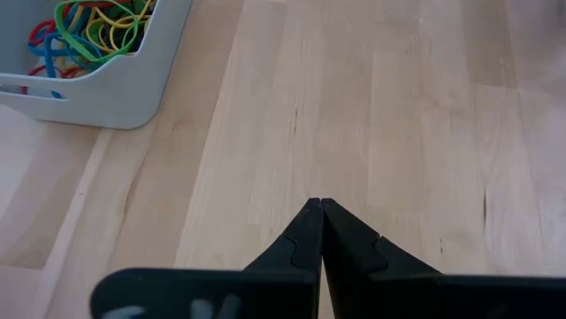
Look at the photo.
[request] If you measured from the camera, would the spot at pixel x=160, y=206 or the spot at pixel x=468, y=48 be closer?
1: the spot at pixel x=468, y=48 2: the spot at pixel x=160, y=206
[reply] 2
[request] What's the distance to the spot at pixel x=454, y=219 from the camera position?
1: 2.3 inches 2: 8.9 inches 3: 4.6 inches 4: 17.5 inches
[reply] 2
[request] What's the camera's distance to the spot at pixel x=219, y=227?
1: 2.0 inches 2: 4.2 inches 3: 8.7 inches 4: 18.3 inches
[reply] 3
[request] Need depth of the spot at pixel x=362, y=119 from the camera.
1: 10.1 inches 2: 17.9 inches
[reply] 1
[request] Can you tell how far the spot at pixel x=513, y=120 is from the camera?
1: 20.0 inches 2: 5.2 inches 3: 10.2 inches
[reply] 3
[request] How far from the spot at pixel x=312, y=120 is the spot at pixel x=468, y=48?
1: 17.6 inches 2: 7.2 inches 3: 11.3 inches
[reply] 2
